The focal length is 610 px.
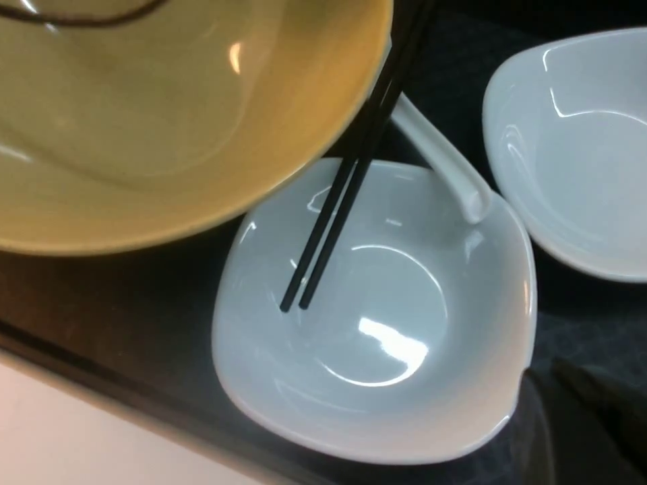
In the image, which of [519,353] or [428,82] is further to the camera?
[428,82]

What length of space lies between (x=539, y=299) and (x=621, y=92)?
0.115 m

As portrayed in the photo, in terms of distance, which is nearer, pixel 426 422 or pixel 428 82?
pixel 426 422

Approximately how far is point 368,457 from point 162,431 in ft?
0.301

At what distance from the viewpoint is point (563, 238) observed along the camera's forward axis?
26.3 cm

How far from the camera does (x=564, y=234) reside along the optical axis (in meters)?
0.268

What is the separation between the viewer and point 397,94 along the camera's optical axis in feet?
0.962

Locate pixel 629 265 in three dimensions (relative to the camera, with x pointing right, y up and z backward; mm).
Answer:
(127, -9, -251)

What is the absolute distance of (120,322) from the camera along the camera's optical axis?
0.282 metres

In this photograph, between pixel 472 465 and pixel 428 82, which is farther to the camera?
pixel 428 82

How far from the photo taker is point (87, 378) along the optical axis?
27.3 cm

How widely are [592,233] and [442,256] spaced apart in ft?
0.233

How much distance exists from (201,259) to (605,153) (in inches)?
7.94

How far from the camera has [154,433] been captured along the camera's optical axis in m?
0.262

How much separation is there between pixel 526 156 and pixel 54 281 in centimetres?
23.0

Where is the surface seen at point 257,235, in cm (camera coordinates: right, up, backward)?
(-2.8, 0.3, -26.3)

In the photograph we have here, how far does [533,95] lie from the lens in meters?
0.294

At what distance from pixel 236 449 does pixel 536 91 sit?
0.215 m

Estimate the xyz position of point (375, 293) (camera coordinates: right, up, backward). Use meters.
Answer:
(0.023, -0.023, -0.271)

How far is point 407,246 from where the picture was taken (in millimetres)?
277

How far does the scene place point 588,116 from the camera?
0.991 feet
